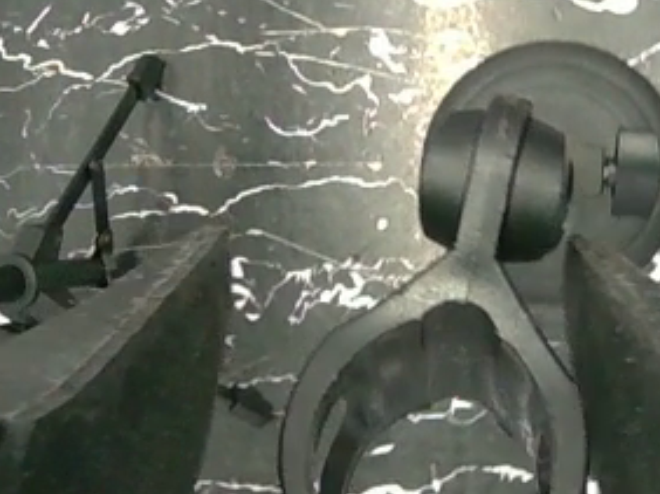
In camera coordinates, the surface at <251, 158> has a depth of 17 in.
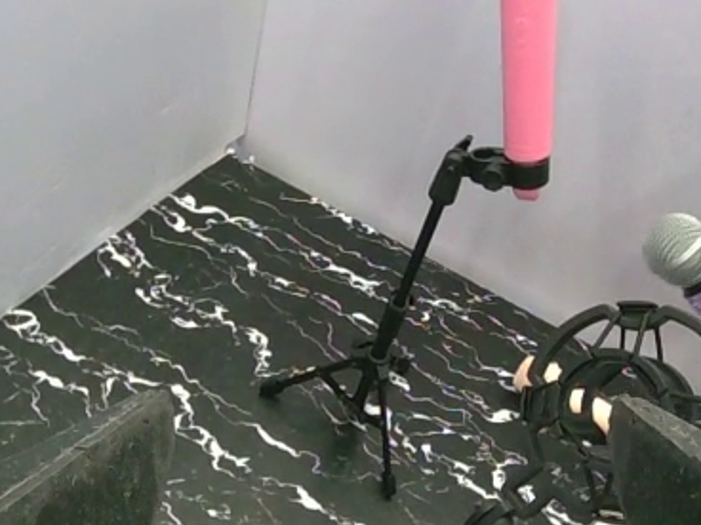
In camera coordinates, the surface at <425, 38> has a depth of 33 in.
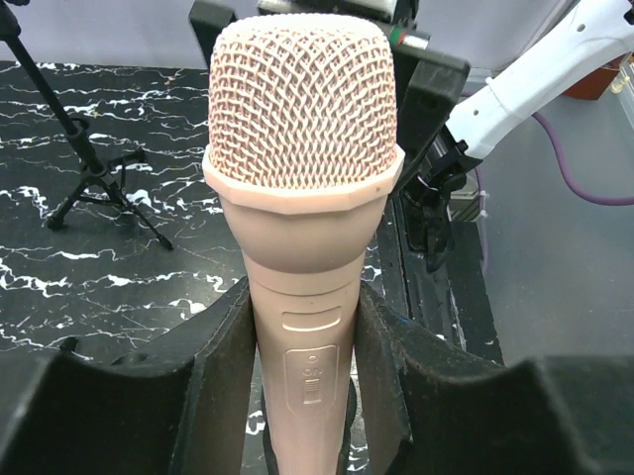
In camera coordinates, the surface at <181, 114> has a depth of 25 in.
